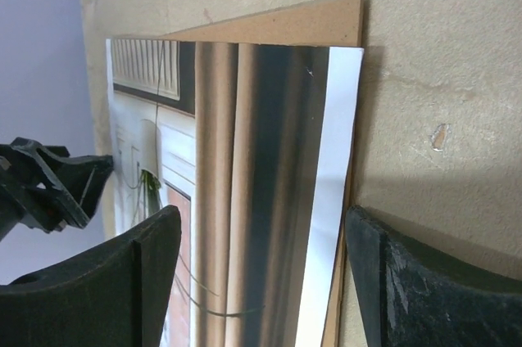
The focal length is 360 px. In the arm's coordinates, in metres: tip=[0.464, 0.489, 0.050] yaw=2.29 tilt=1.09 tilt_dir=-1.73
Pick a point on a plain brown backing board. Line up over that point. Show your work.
Plain brown backing board: pixel (320, 23)
Where the gripper would land: (307, 204)
Gap right in the picture ≈ 0.008 m
Gap up in the picture ≈ 0.078 m
Picture right, in the arm's axes = (cos(yaw), sin(yaw)) = (cos(2.29), sin(2.29)) = (-0.659, 0.752)
Picture up, in the arm's axes = (-sin(yaw), cos(yaw)) = (-0.752, -0.659)
Move = gap right × picture right + gap up × picture up = 0.008 × (-0.659, 0.752) + 0.078 × (-0.752, -0.659) = (-0.064, -0.045) m
Target = tip + move = (0.464, 0.489) + (-0.064, -0.045) = (0.400, 0.444) m
Distance to move = √((-0.064)² + (-0.045)²) = 0.078 m
Already lined up (within 0.02 m)? 0.078 ≥ 0.02, so no
